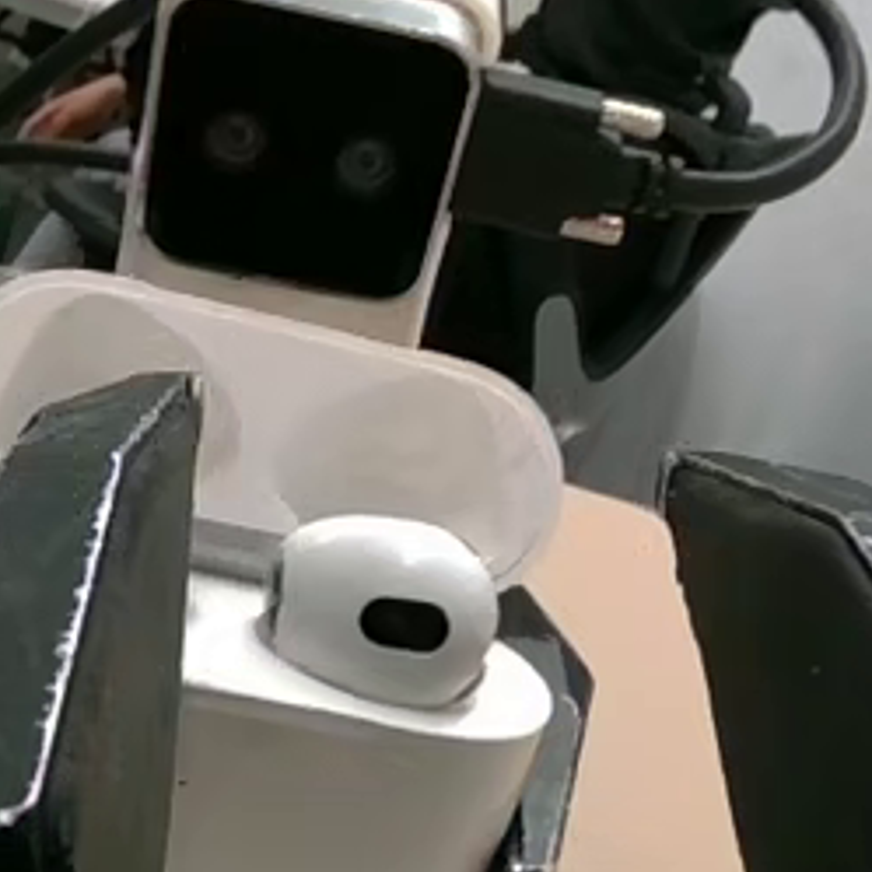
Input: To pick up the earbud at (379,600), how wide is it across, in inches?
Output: 0.7 inches
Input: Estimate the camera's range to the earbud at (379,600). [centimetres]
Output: 10.9 centimetres
